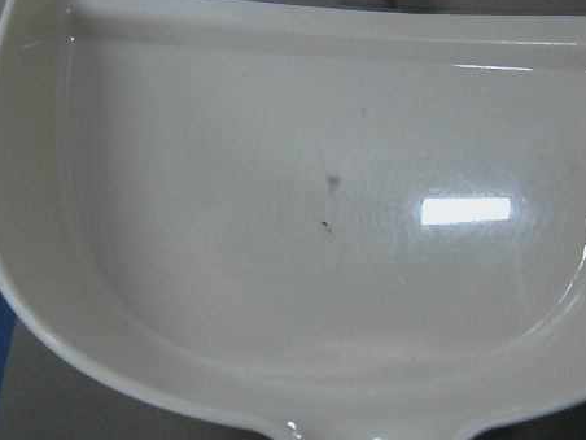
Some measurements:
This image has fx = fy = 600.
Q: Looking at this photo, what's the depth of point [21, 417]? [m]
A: 0.214 meters.
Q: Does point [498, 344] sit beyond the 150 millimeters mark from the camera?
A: Yes.
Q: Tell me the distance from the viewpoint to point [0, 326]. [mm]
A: 222 millimeters.
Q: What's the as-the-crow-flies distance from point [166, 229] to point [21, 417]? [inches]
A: 3.2 inches.
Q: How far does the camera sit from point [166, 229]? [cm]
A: 21.8 centimeters.
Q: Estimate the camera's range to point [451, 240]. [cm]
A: 21.5 centimeters.
